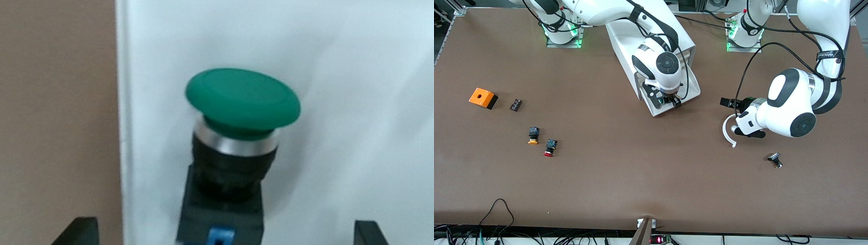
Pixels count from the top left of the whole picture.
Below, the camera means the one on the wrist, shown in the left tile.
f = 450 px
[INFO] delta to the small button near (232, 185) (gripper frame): right by 0.2 centimeters, up by 2.4 centimeters, back by 1.4 centimeters
